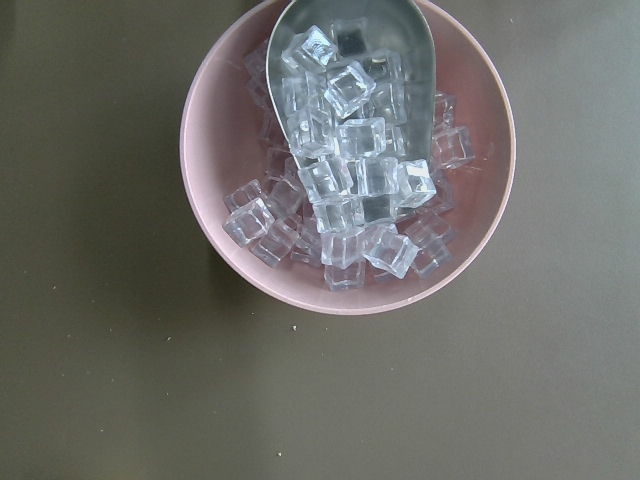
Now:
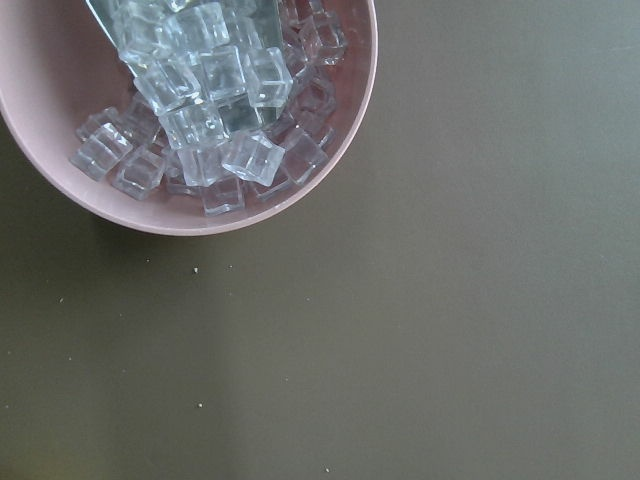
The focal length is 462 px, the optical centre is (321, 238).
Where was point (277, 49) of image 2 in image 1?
[425, 162]
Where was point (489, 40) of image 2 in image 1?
[584, 158]
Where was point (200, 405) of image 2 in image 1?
[279, 454]
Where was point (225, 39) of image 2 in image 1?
[383, 148]
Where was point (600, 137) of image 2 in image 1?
out of view
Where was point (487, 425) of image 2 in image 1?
out of view
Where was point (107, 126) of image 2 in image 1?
[258, 201]
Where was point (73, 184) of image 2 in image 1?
[230, 252]
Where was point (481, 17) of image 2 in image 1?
[579, 137]
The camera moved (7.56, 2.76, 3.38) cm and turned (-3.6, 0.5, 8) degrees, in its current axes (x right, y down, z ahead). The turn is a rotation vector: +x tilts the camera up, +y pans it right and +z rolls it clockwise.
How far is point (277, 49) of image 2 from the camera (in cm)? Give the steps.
Match in image 1: (425, 162)
Lens distortion: small
Without the rotation = (425, 162) rotated by (3.6, -0.5, -8) degrees = (408, 118)
Parallax in x = 408 - 277 = 131 px
Pixels from centre = 408 - 321 = 87 px
Depth = (focal length × move right - pixels from centre × move ahead) / parallax = (462 × 7.56 - 87 × 3.38) / 131 = (3492.72 - 294.06) / 131 = 3198.66 / 131 = 24.4 cm
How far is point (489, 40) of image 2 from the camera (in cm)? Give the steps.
Match in image 1: (584, 158)
Lens distortion: small
Without the rotation = (584, 158) rotated by (3.6, -0.5, -8) degrees = (567, 92)
Parallax in x = 567 - 489 = 78 px
Pixels from centre = 567 - 321 = 246 px
Depth = (focal length × move right - pixels from centre × move ahead) / parallax = (462 × 7.56 - 246 × 3.38) / 78 = (3492.72 - 831.48) / 78 = 2661.24 / 78 = 34.1 cm
